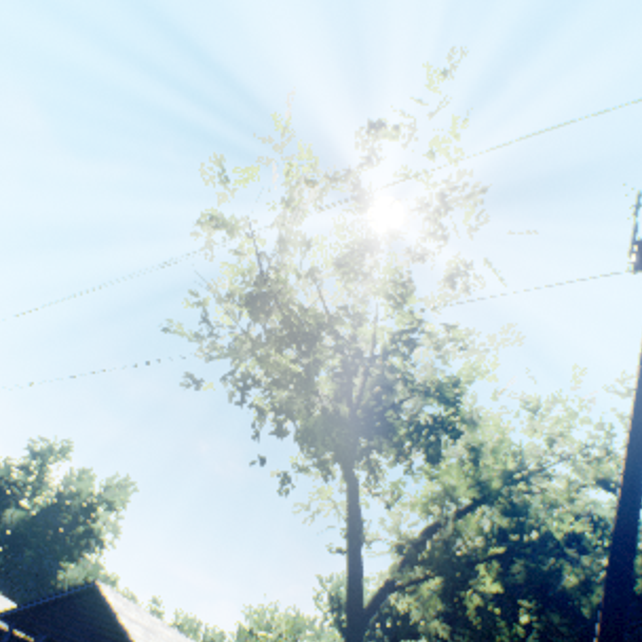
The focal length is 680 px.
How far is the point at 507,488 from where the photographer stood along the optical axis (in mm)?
20151

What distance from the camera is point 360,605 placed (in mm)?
16568

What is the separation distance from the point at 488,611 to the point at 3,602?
4255 centimetres

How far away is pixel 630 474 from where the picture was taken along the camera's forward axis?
654 cm

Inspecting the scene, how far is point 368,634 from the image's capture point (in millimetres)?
41868

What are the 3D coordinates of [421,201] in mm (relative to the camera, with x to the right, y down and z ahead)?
(2198, -2648, 15617)

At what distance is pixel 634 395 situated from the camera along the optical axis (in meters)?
7.11

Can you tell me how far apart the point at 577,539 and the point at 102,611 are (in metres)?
27.6

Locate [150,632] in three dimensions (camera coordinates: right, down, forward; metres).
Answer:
(-5.83, 10.64, 22.08)

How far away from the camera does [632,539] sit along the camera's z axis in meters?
6.15

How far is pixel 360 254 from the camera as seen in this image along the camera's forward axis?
16677mm

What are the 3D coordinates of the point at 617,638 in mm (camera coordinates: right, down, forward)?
(2428, 2634, 5637)

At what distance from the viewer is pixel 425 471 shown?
22.5 meters

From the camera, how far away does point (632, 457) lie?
6.65m
